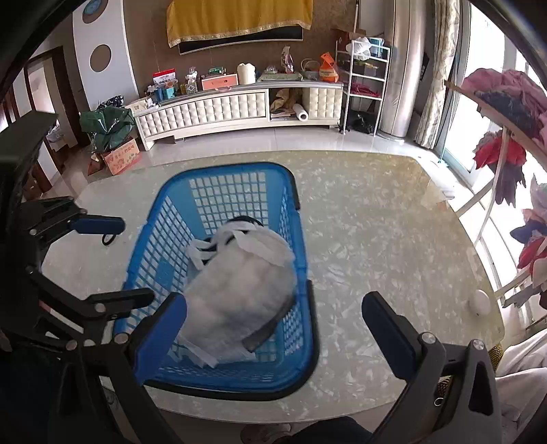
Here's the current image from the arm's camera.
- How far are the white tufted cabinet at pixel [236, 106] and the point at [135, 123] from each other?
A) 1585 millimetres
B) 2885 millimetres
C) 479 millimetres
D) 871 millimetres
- D
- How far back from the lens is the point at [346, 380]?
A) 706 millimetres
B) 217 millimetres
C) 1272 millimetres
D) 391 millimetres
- B
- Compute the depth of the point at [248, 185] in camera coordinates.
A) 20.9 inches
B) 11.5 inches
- B
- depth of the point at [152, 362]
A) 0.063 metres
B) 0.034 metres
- A
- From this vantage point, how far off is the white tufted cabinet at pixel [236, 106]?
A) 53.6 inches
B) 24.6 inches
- A
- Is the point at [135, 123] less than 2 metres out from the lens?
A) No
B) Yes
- B
